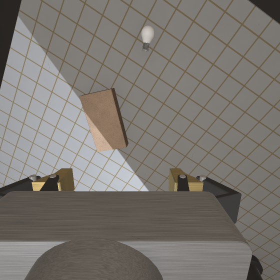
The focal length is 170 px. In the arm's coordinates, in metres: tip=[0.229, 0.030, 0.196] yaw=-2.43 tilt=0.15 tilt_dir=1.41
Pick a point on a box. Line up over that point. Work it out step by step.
Box: pixel (104, 120)
Going straight down, the gripper lands at: (145, 116)
Error right in the picture ≈ -0.078 m
Error up in the picture ≈ -0.004 m
Picture right, in the arm's axes = (cos(yaw), sin(yaw)) = (cos(-2.43), sin(-2.43)) = (-0.757, -0.653)
Picture up, in the arm's axes = (-sin(yaw), cos(yaw)) = (0.653, -0.757)
Move = error right * picture right + error up * picture up = -0.078 * (-0.757, -0.653) + (-0.004) * (0.653, -0.757) = (0.056, 0.054) m
Target = tip + move = (0.229, 0.030) + (0.056, 0.054) = (0.285, 0.084) m
Distance to move = sqrt(0.056^2 + 0.054^2) = 0.078 m
Lined up before the move (within 0.02 m)? 0.078 >= 0.02, so no
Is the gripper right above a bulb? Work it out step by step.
Bulb: pixel (147, 36)
Going straight down, the gripper lands at: (145, 116)
Error right in the picture ≈ 0.005 m
Error up in the picture ≈ 0.139 m
Picture right, in the arm's axes = (cos(yaw), sin(yaw)) = (cos(-2.43), sin(-2.43)) = (-0.757, -0.653)
Picture up, in the arm's axes = (-sin(yaw), cos(yaw)) = (0.653, -0.757)
Move = error right * picture right + error up * picture up = 0.005 * (-0.757, -0.653) + 0.139 * (0.653, -0.757) = (0.087, -0.108) m
Target = tip + move = (0.229, 0.030) + (0.087, -0.108) = (0.316, -0.078) m
Distance to move = sqrt(0.087^2 + (-0.108)^2) = 0.139 m
Lined up (within 0.02 m)? 0.139 >= 0.02, so no
